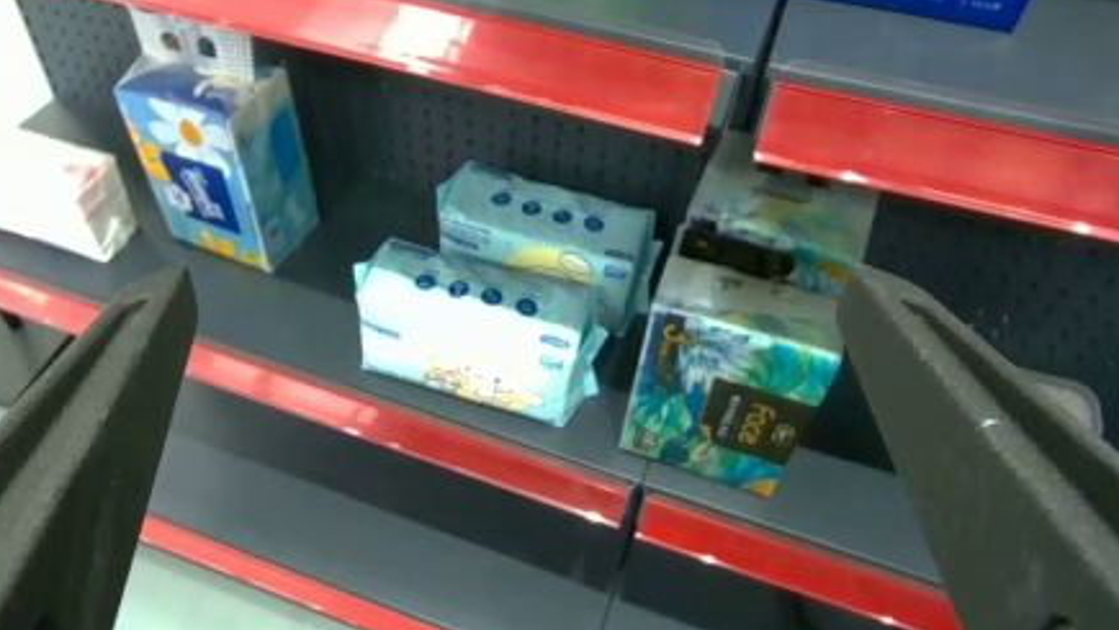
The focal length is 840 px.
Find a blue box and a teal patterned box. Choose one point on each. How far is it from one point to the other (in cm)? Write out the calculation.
Blue box: pixel (212, 124), depth ≈ 73.1 cm
Teal patterned box: pixel (744, 343), depth ≈ 57.6 cm
Gap across the image ≈ 45.1 cm
Depth gap = 73.1 − 57.6 = 15.5 cm
Total distance = √(gap across the image² + depth gap²) = √(45.1² + 15.5²) = 47.7 cm
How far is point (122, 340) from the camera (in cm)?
10.8
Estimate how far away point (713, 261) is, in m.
0.614
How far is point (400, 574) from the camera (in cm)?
101.5
